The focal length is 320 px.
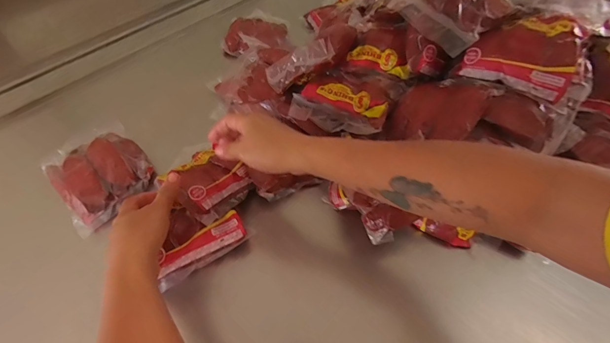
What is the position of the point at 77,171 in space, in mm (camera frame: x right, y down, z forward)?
(-320, -1, 461)

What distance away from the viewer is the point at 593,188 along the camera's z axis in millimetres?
225

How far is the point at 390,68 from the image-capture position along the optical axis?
1.515ft

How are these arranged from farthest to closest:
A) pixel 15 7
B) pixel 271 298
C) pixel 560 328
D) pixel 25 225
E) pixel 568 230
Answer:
pixel 15 7 > pixel 271 298 > pixel 25 225 > pixel 560 328 > pixel 568 230

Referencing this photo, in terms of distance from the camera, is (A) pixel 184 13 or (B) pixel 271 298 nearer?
(A) pixel 184 13

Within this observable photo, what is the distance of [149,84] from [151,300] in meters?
0.594

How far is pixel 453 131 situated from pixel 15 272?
76.3cm

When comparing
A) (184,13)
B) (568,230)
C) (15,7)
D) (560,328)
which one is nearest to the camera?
(568,230)

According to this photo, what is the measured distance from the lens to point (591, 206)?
224 millimetres

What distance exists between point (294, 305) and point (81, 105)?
28.68 inches

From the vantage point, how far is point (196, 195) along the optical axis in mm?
423

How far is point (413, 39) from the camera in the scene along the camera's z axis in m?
0.437

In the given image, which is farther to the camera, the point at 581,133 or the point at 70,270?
the point at 70,270

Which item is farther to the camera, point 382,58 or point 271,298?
point 271,298

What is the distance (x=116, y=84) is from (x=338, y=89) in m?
0.540

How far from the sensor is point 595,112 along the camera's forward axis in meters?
0.456

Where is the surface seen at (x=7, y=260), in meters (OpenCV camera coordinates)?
(-0.530, 0.158, 0.588)

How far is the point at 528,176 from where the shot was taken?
0.241 meters

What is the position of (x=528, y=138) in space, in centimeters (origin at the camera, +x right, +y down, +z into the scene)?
(27.4, -4.0, 38.7)

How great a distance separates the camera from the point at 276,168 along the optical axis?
1.098ft

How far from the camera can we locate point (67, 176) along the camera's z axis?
0.460 meters

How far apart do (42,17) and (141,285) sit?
3.974ft

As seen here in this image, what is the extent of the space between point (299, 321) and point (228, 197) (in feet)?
2.014
